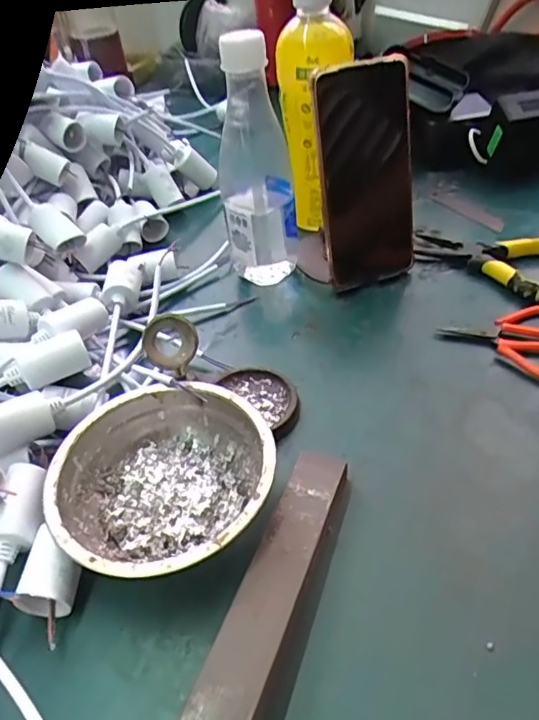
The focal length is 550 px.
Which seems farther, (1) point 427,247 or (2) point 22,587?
(1) point 427,247

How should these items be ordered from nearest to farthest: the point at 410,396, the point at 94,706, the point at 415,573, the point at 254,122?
the point at 94,706 < the point at 415,573 < the point at 410,396 < the point at 254,122

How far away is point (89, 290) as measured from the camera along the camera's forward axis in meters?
0.464

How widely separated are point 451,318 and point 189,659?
0.298 meters

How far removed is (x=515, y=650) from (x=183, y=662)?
16.1 centimetres

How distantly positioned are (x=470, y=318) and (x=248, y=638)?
28.4cm

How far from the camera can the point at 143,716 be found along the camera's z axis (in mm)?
259

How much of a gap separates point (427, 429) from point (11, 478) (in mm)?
252

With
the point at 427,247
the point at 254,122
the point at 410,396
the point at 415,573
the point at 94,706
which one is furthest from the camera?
the point at 427,247

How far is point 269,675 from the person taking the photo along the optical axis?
0.251m

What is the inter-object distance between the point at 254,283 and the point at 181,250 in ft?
0.410

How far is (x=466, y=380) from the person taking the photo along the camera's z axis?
389 millimetres

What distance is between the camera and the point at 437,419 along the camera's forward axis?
1.176 feet

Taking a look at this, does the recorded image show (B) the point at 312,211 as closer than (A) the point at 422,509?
No

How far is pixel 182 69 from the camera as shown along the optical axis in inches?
32.15

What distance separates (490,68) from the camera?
0.512m

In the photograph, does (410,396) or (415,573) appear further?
(410,396)

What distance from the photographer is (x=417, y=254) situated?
0.486m

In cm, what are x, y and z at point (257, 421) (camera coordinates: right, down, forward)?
(-0.7, 3.7, 33.3)

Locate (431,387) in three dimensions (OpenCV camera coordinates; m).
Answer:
(0.113, 0.019, 0.384)

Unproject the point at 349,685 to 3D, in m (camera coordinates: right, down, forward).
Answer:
(0.038, 0.154, 0.262)

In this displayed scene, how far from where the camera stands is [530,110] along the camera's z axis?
0.469 m
